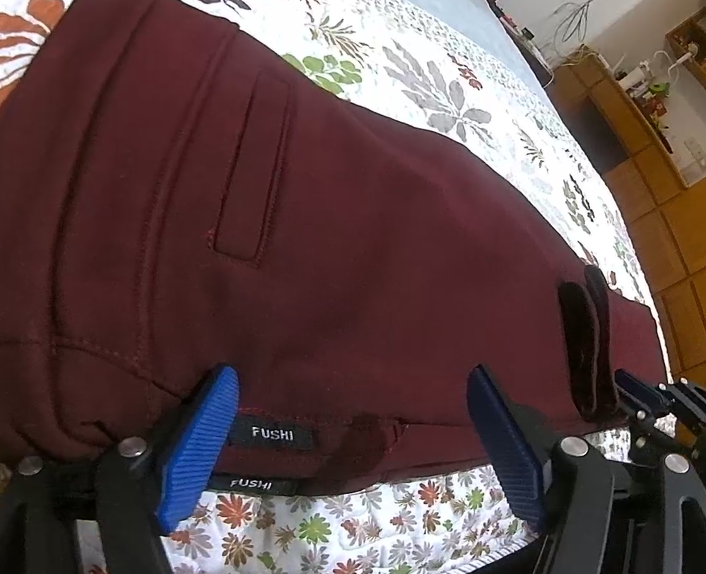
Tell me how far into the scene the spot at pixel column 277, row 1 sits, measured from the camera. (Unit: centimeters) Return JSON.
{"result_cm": 31.3}
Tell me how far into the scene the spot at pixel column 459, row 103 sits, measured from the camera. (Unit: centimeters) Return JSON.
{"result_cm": 43.0}
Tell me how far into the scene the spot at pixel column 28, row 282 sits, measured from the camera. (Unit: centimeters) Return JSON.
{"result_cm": 8.3}
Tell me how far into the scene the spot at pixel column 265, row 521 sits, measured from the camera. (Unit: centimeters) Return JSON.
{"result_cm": 13.0}
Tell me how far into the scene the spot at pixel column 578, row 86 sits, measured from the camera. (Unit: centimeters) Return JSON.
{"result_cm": 189.7}
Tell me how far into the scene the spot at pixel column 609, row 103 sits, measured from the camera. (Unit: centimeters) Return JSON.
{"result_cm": 171.1}
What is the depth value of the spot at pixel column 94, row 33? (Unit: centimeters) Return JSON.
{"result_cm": 11.4}
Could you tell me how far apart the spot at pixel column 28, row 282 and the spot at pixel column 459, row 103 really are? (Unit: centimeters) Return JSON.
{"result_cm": 47.1}
